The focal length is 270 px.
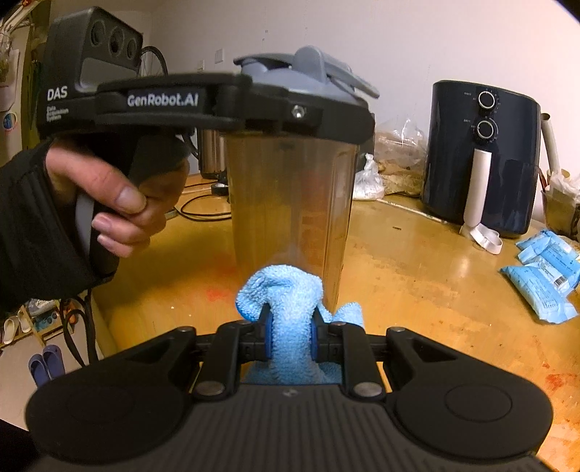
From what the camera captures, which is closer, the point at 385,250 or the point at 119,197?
the point at 119,197

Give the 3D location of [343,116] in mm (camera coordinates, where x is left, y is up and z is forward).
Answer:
(-25, 57, 108)

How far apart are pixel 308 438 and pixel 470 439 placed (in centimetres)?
3.2

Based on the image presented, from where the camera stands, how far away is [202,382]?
58 mm

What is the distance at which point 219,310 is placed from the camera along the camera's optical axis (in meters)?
0.237

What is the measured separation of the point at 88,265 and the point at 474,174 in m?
0.511

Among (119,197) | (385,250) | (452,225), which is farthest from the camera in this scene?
(452,225)

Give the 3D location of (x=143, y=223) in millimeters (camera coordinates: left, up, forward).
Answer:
(93, 14, 156)

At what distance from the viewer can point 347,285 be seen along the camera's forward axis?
27.9 centimetres

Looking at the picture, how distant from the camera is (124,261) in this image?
31.6 centimetres

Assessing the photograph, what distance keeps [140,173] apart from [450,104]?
0.520 metres

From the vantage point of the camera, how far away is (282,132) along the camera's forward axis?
0.342 ft

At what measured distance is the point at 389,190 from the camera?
64.0cm

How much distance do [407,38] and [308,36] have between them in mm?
464

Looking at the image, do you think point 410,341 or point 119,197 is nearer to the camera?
point 410,341

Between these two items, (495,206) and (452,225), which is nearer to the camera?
(495,206)

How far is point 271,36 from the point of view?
1.058 metres

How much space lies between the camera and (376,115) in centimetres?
90.0

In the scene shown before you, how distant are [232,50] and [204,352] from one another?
5.540ft

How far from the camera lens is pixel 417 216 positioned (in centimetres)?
49.3

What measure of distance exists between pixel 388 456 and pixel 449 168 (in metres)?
0.525

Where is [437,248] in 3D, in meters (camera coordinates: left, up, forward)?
(-0.225, -0.005, 0.360)

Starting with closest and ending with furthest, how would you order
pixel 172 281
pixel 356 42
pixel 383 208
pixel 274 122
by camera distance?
pixel 274 122, pixel 172 281, pixel 383 208, pixel 356 42
